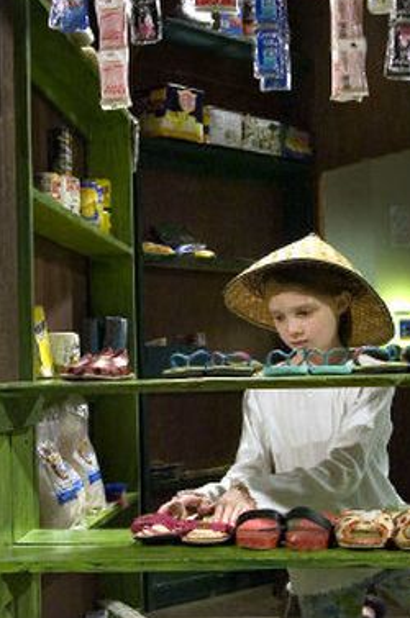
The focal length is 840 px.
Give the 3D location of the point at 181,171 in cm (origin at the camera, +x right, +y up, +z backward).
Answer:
(-12, 68, -419)

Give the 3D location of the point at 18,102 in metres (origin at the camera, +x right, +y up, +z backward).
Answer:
(-0.47, 0.52, -2.16)

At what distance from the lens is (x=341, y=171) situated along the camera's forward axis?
13.8 feet

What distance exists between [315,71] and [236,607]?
8.79 ft

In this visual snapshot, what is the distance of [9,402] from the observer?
6.18ft

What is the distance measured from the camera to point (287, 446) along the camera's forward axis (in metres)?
2.13

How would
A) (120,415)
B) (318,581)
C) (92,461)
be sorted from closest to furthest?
1. (318,581)
2. (92,461)
3. (120,415)

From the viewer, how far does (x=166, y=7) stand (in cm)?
386

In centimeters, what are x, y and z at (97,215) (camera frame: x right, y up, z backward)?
(-38, 33, -303)

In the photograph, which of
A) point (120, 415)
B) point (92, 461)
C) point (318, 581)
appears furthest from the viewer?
point (120, 415)

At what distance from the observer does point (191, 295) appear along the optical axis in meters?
4.19

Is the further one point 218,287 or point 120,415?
point 218,287

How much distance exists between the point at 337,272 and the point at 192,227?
220 cm

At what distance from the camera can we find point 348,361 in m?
1.96

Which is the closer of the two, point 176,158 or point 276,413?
point 276,413

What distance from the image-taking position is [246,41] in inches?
161

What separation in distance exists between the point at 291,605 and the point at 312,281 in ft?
6.73

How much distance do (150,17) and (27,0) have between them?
34 cm

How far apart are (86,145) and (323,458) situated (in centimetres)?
191

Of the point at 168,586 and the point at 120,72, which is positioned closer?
the point at 120,72

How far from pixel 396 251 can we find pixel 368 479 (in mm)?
1990

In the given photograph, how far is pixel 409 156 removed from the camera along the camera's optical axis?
3870 mm

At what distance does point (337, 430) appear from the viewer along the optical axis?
2087mm
